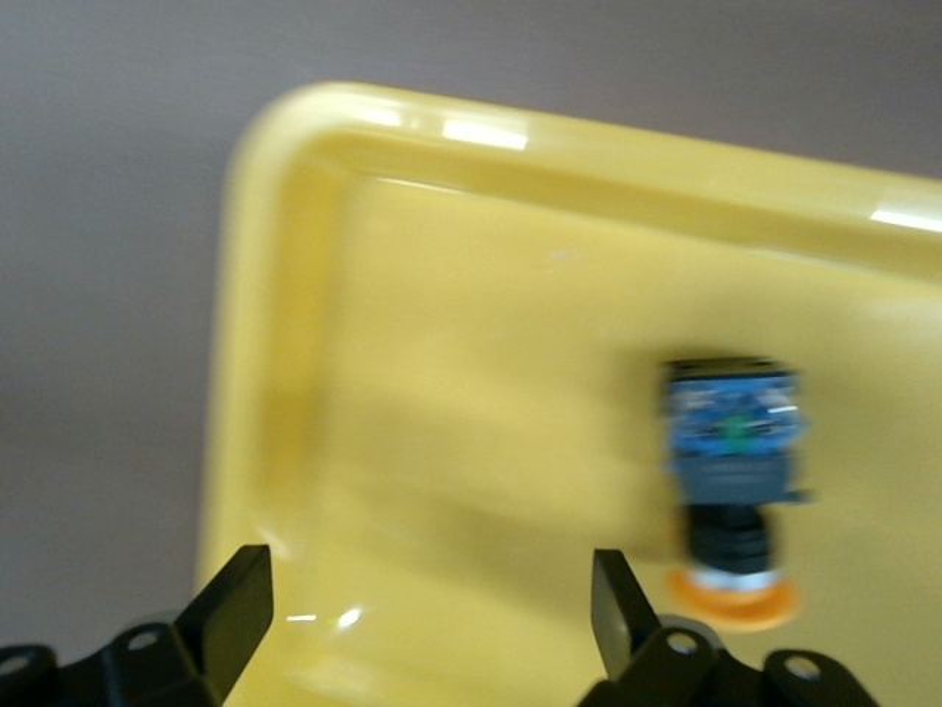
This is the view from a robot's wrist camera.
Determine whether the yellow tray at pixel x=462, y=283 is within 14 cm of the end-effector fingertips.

Yes.

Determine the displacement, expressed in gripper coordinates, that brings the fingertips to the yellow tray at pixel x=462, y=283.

Right: 0.7 cm, up: 8.0 cm, forward: 4.3 cm.

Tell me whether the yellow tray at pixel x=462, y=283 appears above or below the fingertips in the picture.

Above.

